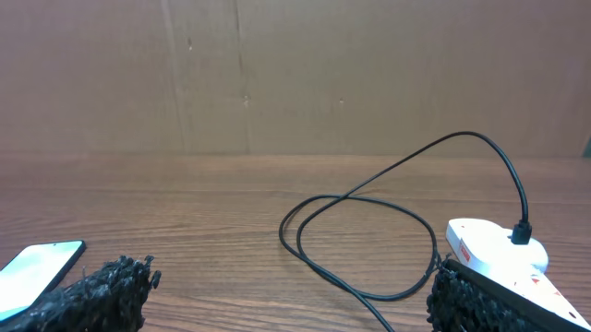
the surface at (174, 189) rearward offset from the surface at (279, 211)	0.07 m
foreground pick, the surface at (283, 216) vs the surface at (252, 43)	the surface at (283, 216)
the surface at (398, 127) distance from lens	0.58 m
the surface at (552, 136) distance to camera	0.55 m
the surface at (564, 257) depth	0.34 m
est. distance the surface at (279, 211) to the surface at (398, 127)	0.30 m
